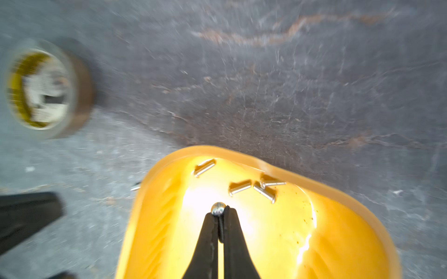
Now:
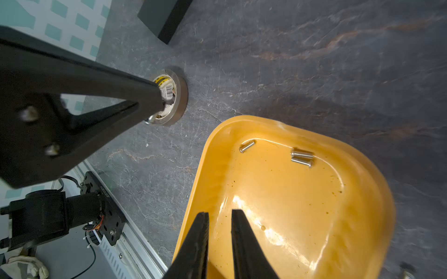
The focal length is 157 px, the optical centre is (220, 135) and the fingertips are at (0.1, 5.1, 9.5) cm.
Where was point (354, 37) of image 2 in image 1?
[317, 24]
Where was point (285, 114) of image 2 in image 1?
[240, 120]
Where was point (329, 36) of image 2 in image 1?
[290, 18]
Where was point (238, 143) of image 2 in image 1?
[192, 164]
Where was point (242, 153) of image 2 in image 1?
[197, 178]
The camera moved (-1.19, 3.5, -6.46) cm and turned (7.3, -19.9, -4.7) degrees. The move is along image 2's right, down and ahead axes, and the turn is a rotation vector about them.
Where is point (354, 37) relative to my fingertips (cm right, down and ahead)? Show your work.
In image 1: (317, 24)
Lens distortion: small
Without the rotation = (317, 24) rotated by (-7.3, 19.9, 4.7) degrees = (414, 32)
Shift in x = 414 - 354 = 60 px
Pixels from centre = 414 - 220 = 194 px
Depth = (focal length * move right - pixels from centre * move ahead) / shift = (157 * (-1.19) - 194 * (-6.46)) / 60 = (-186.83 - (-1253.24)) / 60 = 1066.41 / 60 = 17.8 cm
Right of the camera ≈ 15.4 cm
Down from the camera ≈ -10.5 cm
Offset = (right, down, depth) - fingertips = (15.4, -10.5, 17.8) - (0.1, 5.1, 9.5) = (15.3, -15.6, 8.3) cm
Is that point where the fingertips would close? no
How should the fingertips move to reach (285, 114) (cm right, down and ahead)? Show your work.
In image 1: (240, 120)
Lens distortion: small
Without the rotation = (240, 120) rotated by (-7.3, 19.9, 4.7) degrees = (301, 144)
Shift in y = 144 - 114 = 30 px
Pixels from centre = 144 - 135 = 9 px
Depth = (focal length * move down - pixels from centre * move ahead) / shift = (157 * 3.5 - 9 * (-6.46)) / 30 = (549.5 - (-58.14)) / 30 = 607.64 / 30 = 20.3 cm
Right of the camera = (x - centre x) * depth / focal length = (285 - 220) * 20.3 / 157 = 8.4 cm
Down from the camera = (y - centre y) * depth / focal length = (114 - 135) * 20.3 / 157 = -2.7 cm
Offset = (right, down, depth) - fingertips = (8.4, -2.7, 20.3) - (0.1, 5.1, 9.5) = (8.3, -7.8, 10.8) cm
Is that point where the fingertips would close? no
